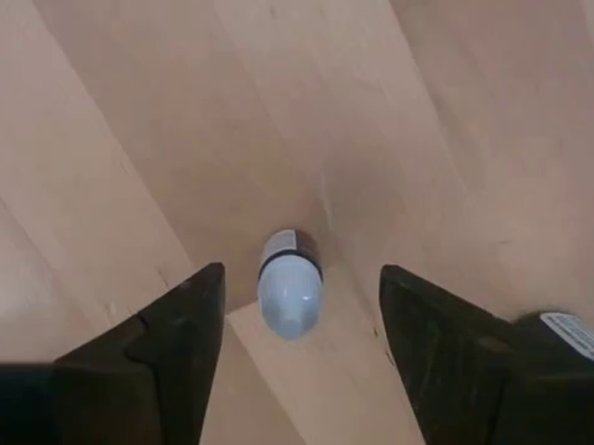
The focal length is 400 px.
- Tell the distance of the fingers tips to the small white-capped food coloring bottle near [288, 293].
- Around 5mm, I'd say.
